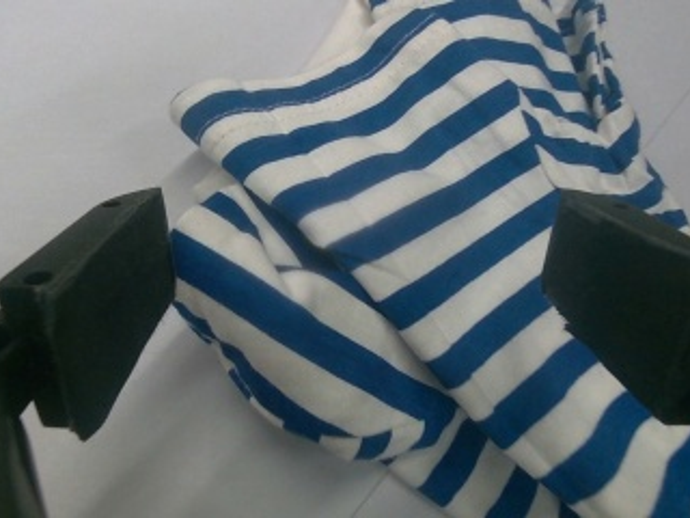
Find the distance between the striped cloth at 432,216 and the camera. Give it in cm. Approximately 13.1 centimeters
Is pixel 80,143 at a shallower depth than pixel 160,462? No
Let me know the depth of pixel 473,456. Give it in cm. Approximately 13.0 centimeters
